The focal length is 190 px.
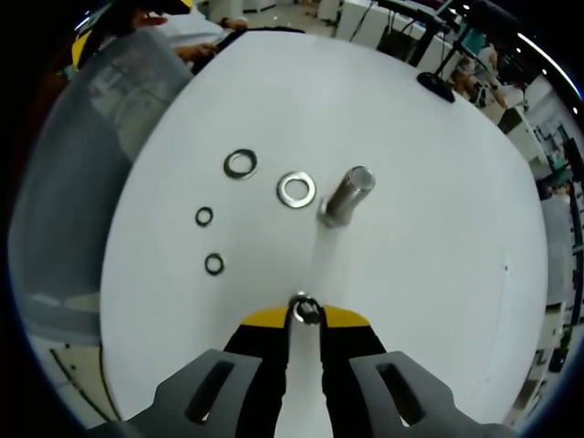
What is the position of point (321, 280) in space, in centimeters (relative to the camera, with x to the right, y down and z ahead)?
(1.9, 4.8, 15.6)

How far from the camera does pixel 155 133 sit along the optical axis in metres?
0.185

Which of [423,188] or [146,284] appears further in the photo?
[423,188]

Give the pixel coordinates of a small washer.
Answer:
(307,309)

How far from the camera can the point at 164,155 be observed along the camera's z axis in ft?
0.581

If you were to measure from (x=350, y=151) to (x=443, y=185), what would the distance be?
0.442 feet

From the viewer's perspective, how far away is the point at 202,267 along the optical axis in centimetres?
15.0

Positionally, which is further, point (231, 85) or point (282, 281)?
point (231, 85)

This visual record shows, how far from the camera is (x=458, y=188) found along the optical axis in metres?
0.202

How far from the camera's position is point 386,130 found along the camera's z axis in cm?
21.1

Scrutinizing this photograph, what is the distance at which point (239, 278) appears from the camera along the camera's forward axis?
5.94 inches

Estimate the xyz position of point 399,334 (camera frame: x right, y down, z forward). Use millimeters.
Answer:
(97, 108, 147)

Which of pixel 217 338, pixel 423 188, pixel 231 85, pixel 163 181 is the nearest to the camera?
pixel 217 338

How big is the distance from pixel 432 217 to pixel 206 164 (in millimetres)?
254

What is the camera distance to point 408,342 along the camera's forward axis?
144mm

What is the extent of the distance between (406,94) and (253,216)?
0.333 metres

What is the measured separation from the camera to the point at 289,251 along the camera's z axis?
16.1 centimetres

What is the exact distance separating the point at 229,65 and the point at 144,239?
0.302m
